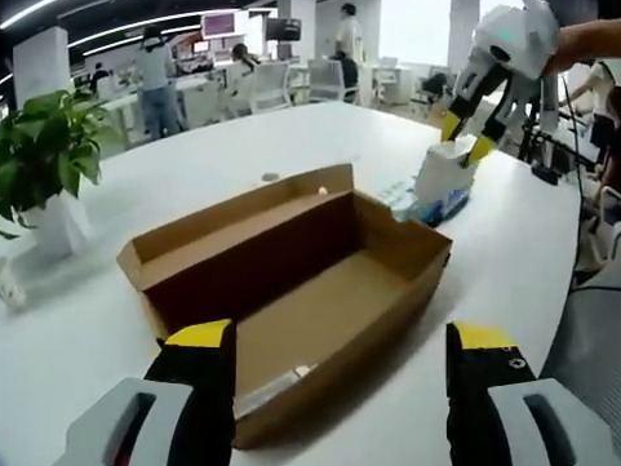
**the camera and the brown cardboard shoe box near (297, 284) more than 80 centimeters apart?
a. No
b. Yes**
a. No

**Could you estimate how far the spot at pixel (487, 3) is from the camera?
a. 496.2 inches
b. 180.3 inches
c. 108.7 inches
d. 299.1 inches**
c. 108.7 inches

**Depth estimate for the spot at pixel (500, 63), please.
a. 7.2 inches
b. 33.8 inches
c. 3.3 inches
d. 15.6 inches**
a. 7.2 inches

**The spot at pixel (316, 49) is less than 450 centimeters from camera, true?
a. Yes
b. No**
b. No

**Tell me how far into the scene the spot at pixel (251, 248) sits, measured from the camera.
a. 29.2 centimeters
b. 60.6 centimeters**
a. 29.2 centimeters

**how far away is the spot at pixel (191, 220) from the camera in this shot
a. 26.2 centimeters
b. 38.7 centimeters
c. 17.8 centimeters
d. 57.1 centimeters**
b. 38.7 centimeters

